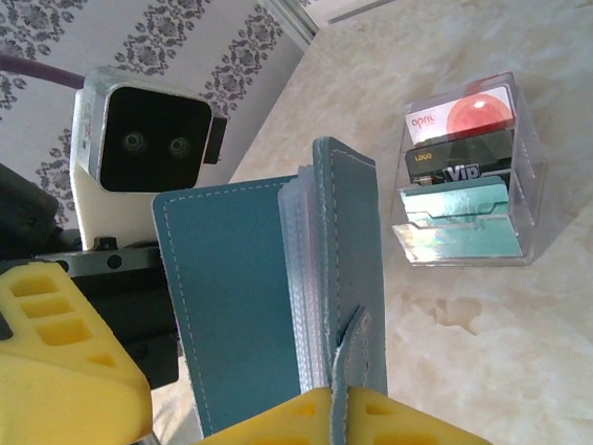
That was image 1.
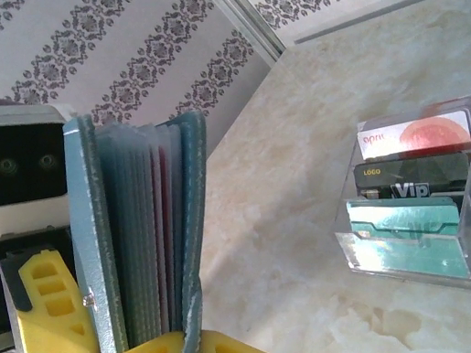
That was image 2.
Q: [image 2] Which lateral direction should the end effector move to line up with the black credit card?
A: right
